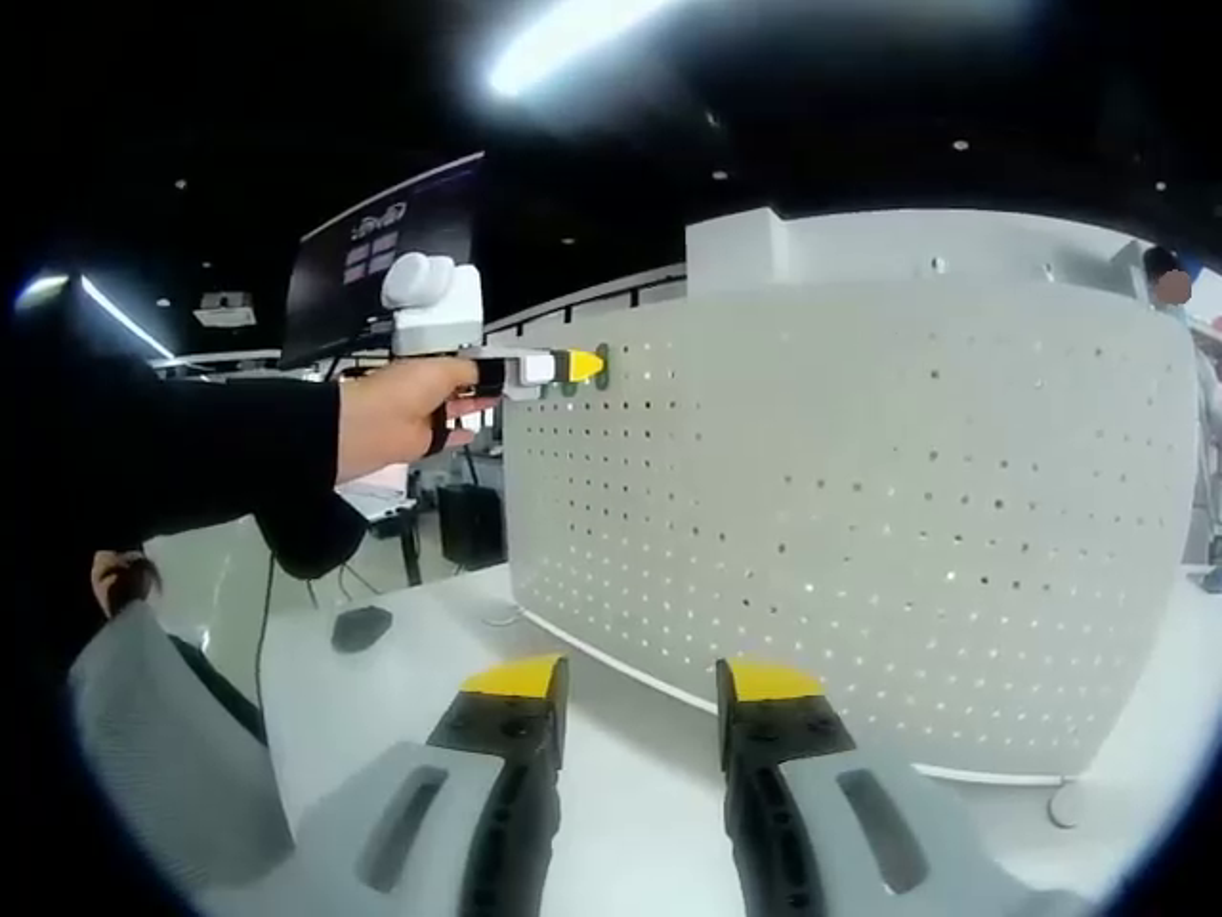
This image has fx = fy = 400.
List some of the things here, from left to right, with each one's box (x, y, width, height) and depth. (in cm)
- large black display screen: [281, 153, 202, 216], 60.8 cm
- black computer mouse: [332, 606, 61, 47], 38.4 cm

